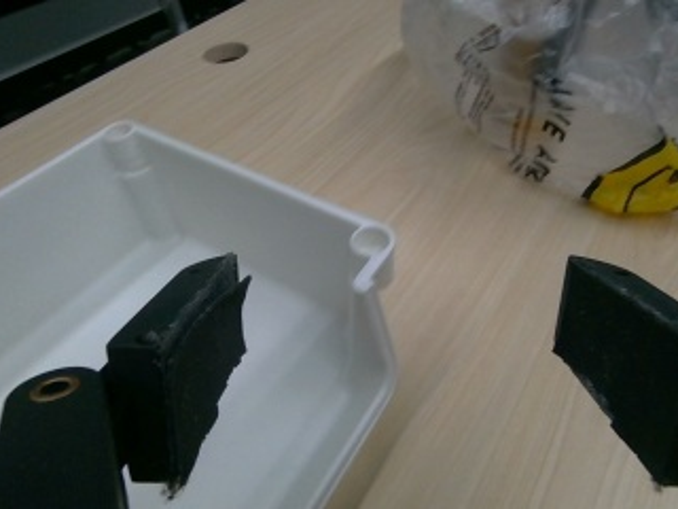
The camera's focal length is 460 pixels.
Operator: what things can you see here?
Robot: there's a white plastic bin, a clear plastic bag with black print and something yellow and black by it, a table, and the dark gripper fingers.
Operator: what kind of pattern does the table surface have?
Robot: it has a light wood grain pattern.
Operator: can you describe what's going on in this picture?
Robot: a gripper with two worn black fingers is held open above a table, with one finger over an empty-looking white bin and the other off to its right. a crinkly see-through plastic bag sits toward the back right. there's a round hole in the tabletop near the far edge, and it's dark beyond that.
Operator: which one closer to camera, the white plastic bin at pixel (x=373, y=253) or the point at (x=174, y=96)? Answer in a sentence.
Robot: Comparing how far the white plastic bin at pixel (x=373, y=253) and the point at (x=174, y=96) are from the camera, the nearer is the white plastic bin at pixel (x=373, y=253).
